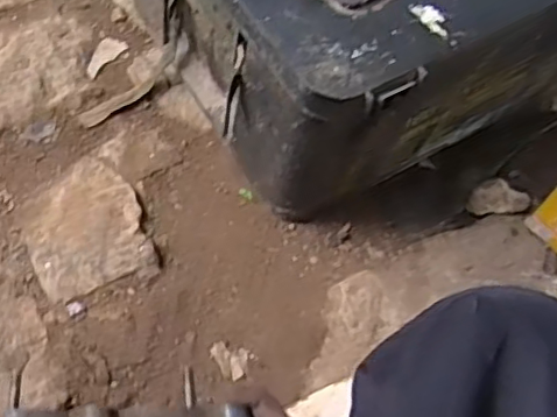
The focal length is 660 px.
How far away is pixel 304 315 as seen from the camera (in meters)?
0.652

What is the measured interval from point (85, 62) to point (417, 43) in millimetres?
395

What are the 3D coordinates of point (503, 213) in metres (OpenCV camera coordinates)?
(0.216, -0.001, 0.722)

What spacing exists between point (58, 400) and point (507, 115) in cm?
54.1

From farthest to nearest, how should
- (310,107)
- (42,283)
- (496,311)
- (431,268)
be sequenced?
(431,268)
(42,283)
(310,107)
(496,311)

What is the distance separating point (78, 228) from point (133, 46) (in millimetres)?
260

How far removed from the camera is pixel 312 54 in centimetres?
50.4

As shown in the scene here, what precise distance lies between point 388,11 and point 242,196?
25.1 cm

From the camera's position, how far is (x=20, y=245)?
0.611 metres

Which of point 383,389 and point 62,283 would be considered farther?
point 62,283

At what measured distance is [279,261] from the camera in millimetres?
676

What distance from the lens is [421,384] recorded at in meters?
0.450

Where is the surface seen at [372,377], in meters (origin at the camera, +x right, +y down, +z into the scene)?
(0.057, 0.108, 0.482)

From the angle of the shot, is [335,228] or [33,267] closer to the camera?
[33,267]

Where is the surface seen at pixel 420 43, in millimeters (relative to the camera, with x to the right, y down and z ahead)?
(106, -128, 524)

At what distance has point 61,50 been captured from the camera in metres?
0.733

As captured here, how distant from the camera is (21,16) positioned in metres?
0.745

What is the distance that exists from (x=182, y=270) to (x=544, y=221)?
0.348 metres

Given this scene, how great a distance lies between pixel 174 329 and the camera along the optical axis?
61.3 cm

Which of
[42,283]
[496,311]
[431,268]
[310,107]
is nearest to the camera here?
[496,311]

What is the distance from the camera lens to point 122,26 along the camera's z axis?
775 mm

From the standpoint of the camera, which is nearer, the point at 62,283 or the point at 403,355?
the point at 403,355

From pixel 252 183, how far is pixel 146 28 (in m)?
0.238
